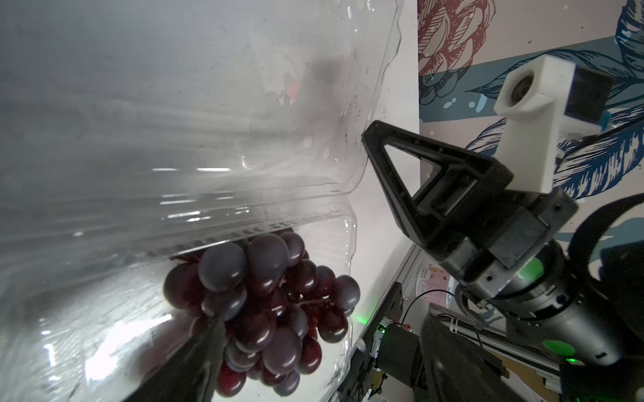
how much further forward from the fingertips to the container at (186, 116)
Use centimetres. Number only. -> 6.8
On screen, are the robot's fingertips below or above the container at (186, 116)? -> below
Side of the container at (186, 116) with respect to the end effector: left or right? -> left
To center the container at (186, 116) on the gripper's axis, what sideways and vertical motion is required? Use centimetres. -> left 7.4, up 6.9
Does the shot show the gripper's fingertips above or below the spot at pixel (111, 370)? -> above
